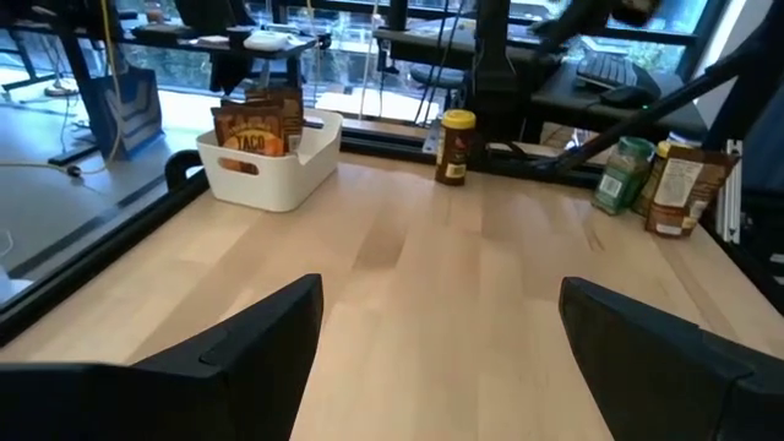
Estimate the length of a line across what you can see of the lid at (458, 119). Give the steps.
Physical span ≈ 4.8 cm
Edges: (442, 119), (475, 119)
Span in the image = 475 - 442 = 33 px
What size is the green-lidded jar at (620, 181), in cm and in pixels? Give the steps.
Physical span ≈ 11.1 cm
Edges: (606, 210), (642, 138)
Span in the image = sqrt((642 - 606)^2 + (210 - 138)^2) = 80 px
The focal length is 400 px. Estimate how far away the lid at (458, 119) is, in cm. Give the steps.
Distance = focal length * physical span / span in the image = 400 * 4.8 / 33 = 58.2 cm
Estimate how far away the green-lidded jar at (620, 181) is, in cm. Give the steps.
Distance = focal length * physical span / span in the image = 400 * 11.1 / 80 = 55.5 cm
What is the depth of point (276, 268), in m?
0.426
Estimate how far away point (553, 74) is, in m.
1.031
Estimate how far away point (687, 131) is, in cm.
81.0
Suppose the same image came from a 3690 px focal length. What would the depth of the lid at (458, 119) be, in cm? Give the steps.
Distance = focal length * physical span / span in the image = 3690 * 4.8 / 33 = 536.7 cm
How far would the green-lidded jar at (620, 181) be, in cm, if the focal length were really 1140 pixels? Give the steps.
Distance = focal length * physical span / span in the image = 1140 * 11.1 / 80 = 158.2 cm
